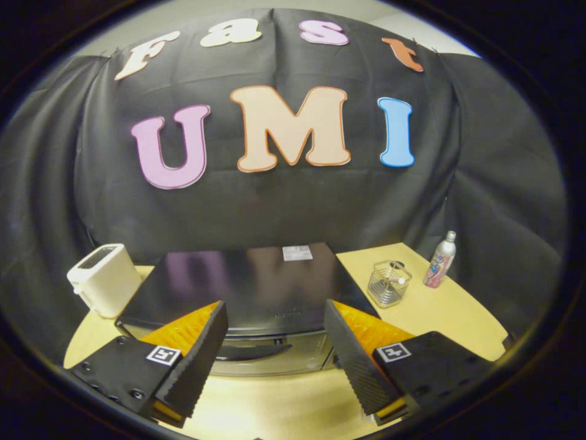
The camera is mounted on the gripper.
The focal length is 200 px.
**Question:** Is pixel 247,134 set back farther from the camera than pixel 184,239? Answer yes or no.
**Answer:** No

**Question:** I want the depth gap: how far behind pixel 325,126 is pixel 391,242?
**Answer:** 8.5 inches

**Question:** Estimate the distance between the camera and pixel 110,224.
**Answer:** 21.7 inches

**Question:** What's the straight distance from pixel 174,258 over to pixel 110,224?
**Answer:** 22.1 inches

**Question:** I'm trying to figure out if pixel 174,258 or pixel 426,297 is closer to the camera. Which?
**Answer:** Pixel 174,258

**Question:** Roughly how far is pixel 184,239 from pixel 391,242 in the actual scene?
**Answer:** 32.4 inches

